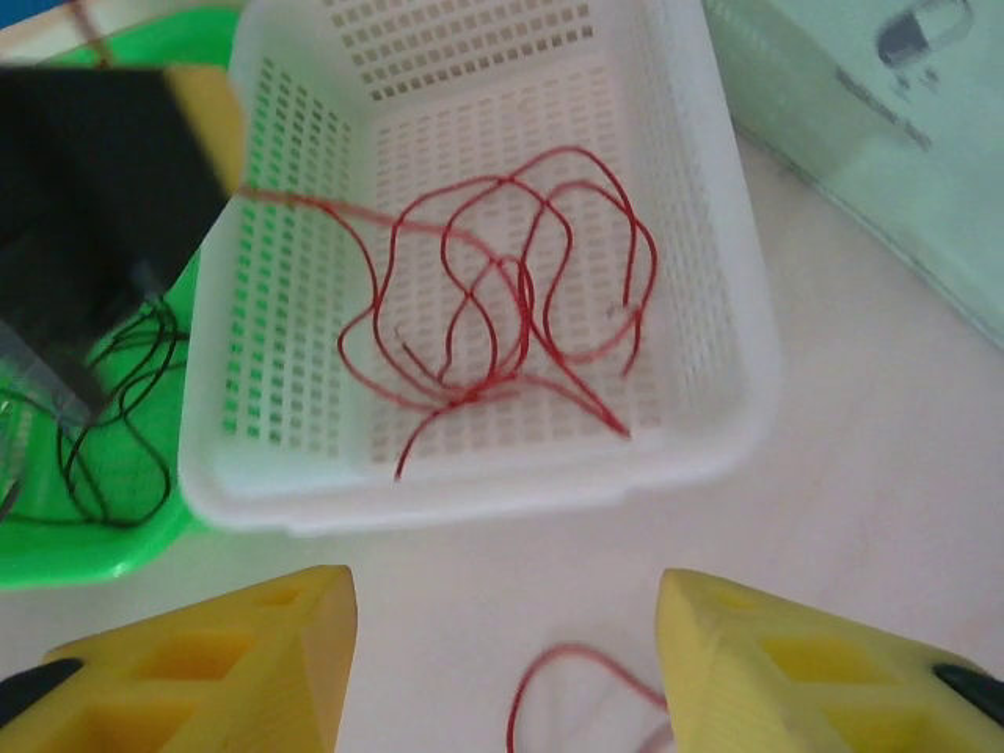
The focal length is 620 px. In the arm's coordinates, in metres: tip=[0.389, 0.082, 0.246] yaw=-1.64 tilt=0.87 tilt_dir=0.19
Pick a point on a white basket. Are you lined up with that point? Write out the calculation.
White basket: pixel (378, 101)
Where the gripper would land, going straight down: (639, 609)
Gap right in the image ≈ -0.161 m
Gap up in the image ≈ 0.347 m
Image right, in the arm's axes = (cos(yaw), sin(yaw)) = (cos(-1.64), sin(-1.64)) = (-0.069, -0.998)
Image up, in the arm's axes = (-sin(yaw), cos(yaw)) = (0.998, -0.069)
Move = gap right × image right + gap up × image up = -0.161 × (-0.069, -0.998) + 0.347 × (0.998, -0.069) = (0.357, 0.137) m
New position = tip + move = (0.389, 0.082) + (0.357, 0.137) = (0.746, 0.219) m
Distance to move = √(0.357² + 0.137²) = 0.382 m
Lined up (within 0.02 m)? 0.382 ≥ 0.02, so no
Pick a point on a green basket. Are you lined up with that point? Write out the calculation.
Green basket: pixel (40, 556)
Where the gripper would land, going straight down: (639, 609)
Gap right in the image ≈ -0.287 m
Gap up in the image ≈ 0.021 m
Image right, in the arm's axes = (cos(yaw), sin(yaw)) = (cos(-1.64), sin(-1.64)) = (-0.069, -0.998)
Image up, in the arm's axes = (-sin(yaw), cos(yaw)) = (0.998, -0.069)
Move = gap right × image right + gap up × image up = -0.287 × (-0.069, -0.998) + 0.021 × (0.998, -0.069) = (0.041, 0.285) m
New position = tip + move = (0.389, 0.082) + (0.041, 0.285) = (0.430, 0.367) m
Distance to move = √(0.041² + 0.285²) = 0.288 m
Lined up (within 0.02 m)? 0.288 ≥ 0.02, so no
